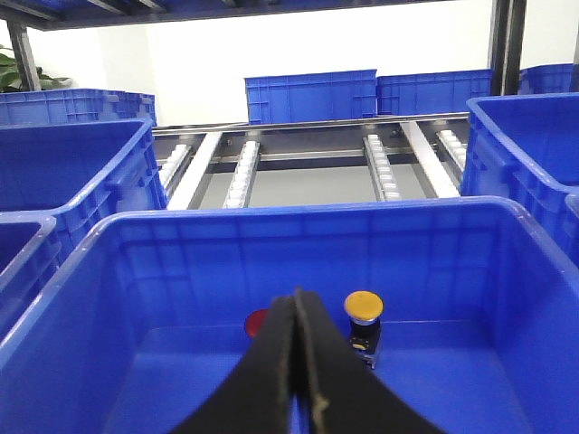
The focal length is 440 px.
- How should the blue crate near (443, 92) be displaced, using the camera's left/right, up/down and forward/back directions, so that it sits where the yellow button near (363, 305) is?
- left by 48.2 cm; down by 51.8 cm; back by 119.1 cm
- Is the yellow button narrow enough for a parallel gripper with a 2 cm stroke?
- no
